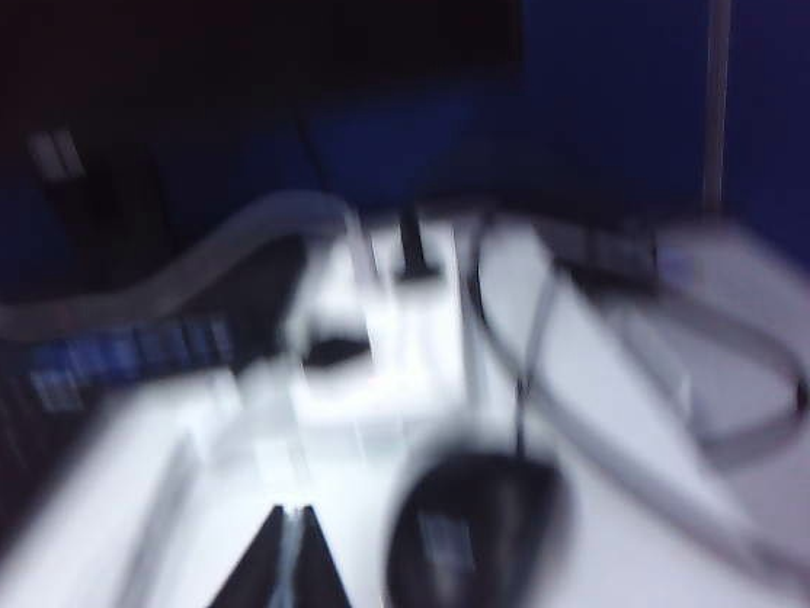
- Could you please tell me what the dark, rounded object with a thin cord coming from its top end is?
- It appears to be a computer mouse.
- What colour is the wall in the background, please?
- Dark blue.
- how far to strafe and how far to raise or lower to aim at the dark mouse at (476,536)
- right: 52 millimeters, down: 134 millimeters
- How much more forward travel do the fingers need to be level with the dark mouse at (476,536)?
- 94 millimeters
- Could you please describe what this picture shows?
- It is a blurry view of a white surface cluttered with cables, a dark computer mouse, a white boxy object and part of a keyboard, in front of a blue background.
